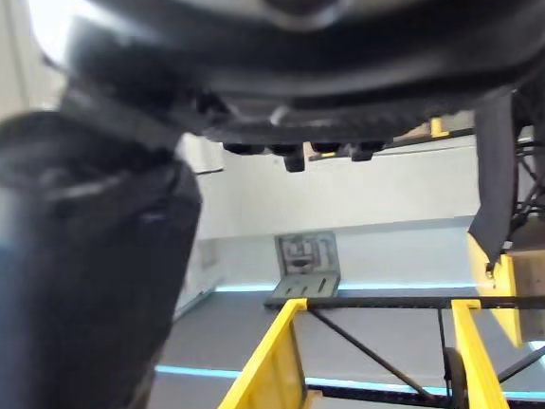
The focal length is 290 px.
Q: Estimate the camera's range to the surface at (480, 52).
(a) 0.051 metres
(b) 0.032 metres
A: a
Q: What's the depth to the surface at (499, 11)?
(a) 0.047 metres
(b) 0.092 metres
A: a
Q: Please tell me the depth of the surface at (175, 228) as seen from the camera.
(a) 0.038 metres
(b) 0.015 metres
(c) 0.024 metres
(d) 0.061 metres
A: d
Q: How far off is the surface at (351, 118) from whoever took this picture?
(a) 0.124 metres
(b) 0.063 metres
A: b
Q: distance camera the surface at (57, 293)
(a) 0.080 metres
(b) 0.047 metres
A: b
